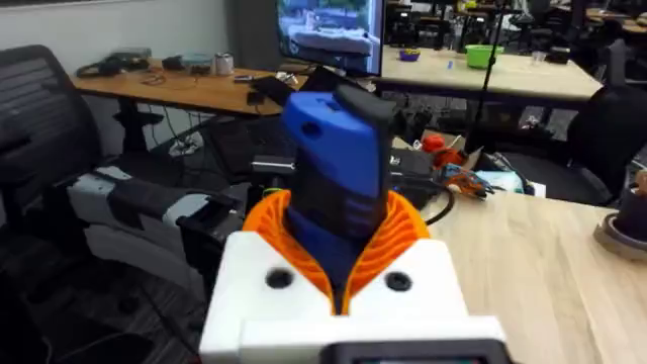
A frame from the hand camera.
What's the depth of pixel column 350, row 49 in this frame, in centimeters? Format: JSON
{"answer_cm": 139.3}
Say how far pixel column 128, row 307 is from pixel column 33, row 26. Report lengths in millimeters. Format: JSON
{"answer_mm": 1281}
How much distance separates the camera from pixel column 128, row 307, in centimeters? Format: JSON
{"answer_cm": 144.7}
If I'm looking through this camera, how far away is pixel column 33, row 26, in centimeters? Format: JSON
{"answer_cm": 160.7}
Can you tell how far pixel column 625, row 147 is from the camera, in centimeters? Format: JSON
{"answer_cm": 154.0}
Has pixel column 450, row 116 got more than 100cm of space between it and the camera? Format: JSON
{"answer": true}
